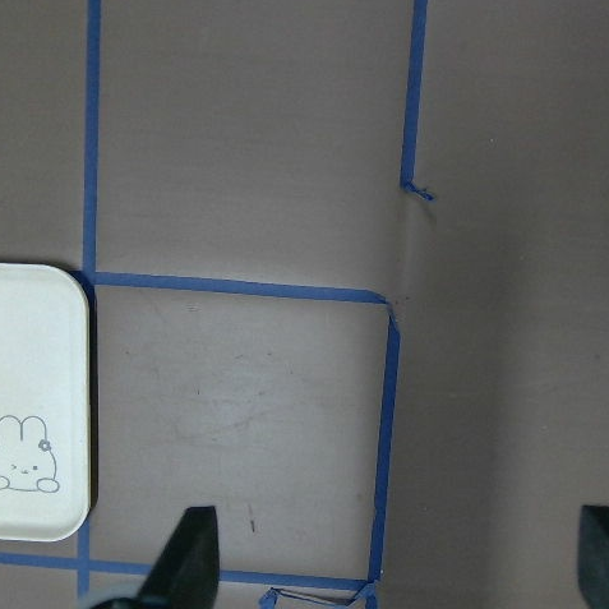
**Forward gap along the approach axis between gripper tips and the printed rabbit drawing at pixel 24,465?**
30.7 centimetres

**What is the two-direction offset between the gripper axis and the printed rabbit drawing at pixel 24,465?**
28.5 centimetres left / 10.8 centimetres down

